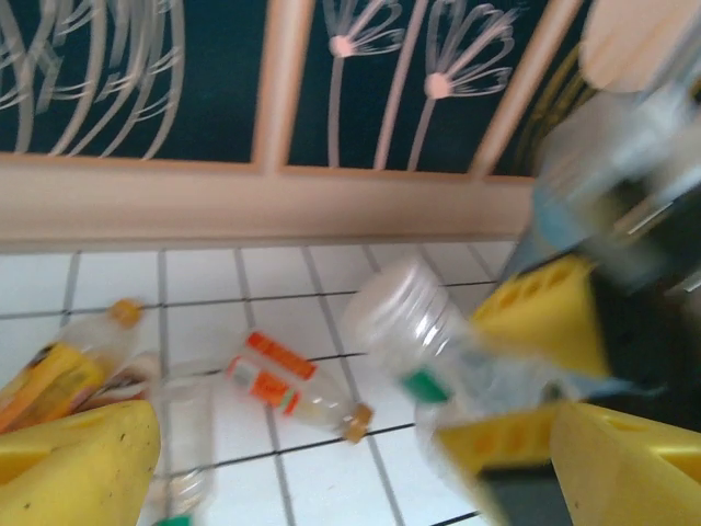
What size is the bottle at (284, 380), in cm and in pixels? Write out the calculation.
True size ≈ 14.9 cm
Endpoints: (237, 352), (366, 429)
Size in the image = √((366 - 237)² + (429 - 352)²) = 150 px
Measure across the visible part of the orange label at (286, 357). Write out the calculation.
True size ≈ 7.6 cm
Endpoints: (250, 336), (313, 374)
Size in the image = √((313 - 250)² + (374 - 336)²) = 74 px
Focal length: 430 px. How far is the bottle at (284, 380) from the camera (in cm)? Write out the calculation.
Distance from the camera = focal length × true size / size in the image = 430 × 14.9 / 150 = 42.7 cm
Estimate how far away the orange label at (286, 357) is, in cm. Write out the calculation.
Distance from the camera = focal length × true size / size in the image = 430 × 7.6 / 74 = 44.2 cm
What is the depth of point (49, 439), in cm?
7.2
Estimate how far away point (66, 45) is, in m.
0.42
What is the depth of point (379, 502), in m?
0.41
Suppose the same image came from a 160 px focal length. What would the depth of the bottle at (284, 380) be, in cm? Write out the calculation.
Distance from the camera = focal length × true size / size in the image = 160 × 14.9 / 150 = 15.9 cm
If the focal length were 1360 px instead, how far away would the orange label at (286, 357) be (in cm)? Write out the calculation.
Distance from the camera = focal length × true size / size in the image = 1360 × 7.6 / 74 = 139.7 cm
